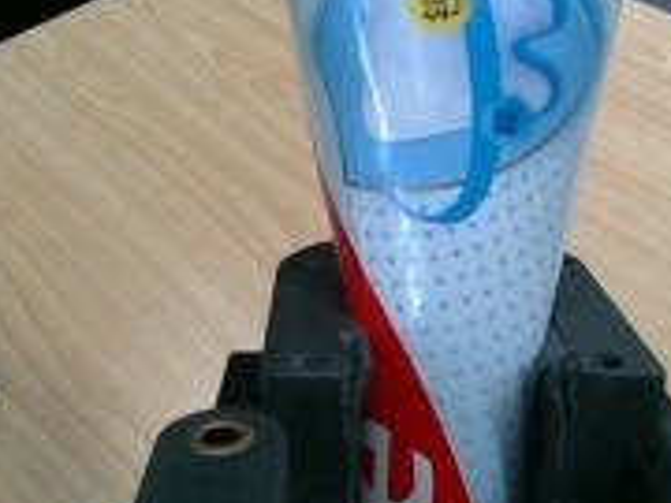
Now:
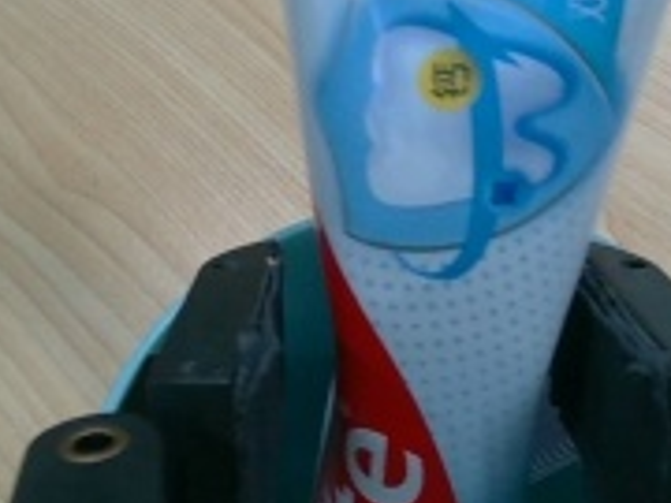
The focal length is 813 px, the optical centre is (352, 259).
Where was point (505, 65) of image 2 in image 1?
moved
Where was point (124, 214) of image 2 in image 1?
[140, 427]
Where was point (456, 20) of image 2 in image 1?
moved
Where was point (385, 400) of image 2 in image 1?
moved
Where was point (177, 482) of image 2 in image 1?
on the gripper
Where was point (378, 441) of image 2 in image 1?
moved
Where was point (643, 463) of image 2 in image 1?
on the gripper
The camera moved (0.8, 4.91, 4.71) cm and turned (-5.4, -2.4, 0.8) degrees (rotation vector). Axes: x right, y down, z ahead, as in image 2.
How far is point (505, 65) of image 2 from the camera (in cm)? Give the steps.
In image 1: it moved, so can't triangulate
Depth ≈ 7.1 cm
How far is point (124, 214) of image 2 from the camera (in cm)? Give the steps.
In image 1: (140, 427)
Lens distortion: small
Without the rotation = (140, 427) rotated by (5.4, 2.4, -0.8) degrees = (181, 350)
Shift in y = 350 - 214 = 136 px
Pixels from centre = 350 - 259 = 91 px
Depth = (focal length × move down - pixels from centre × move ahead) / shift = (813 × 4.91 - 91 × 4.71) / 136 = (3991.83 - 428.61) / 136 = 3563.22 / 136 = 26.2 cm
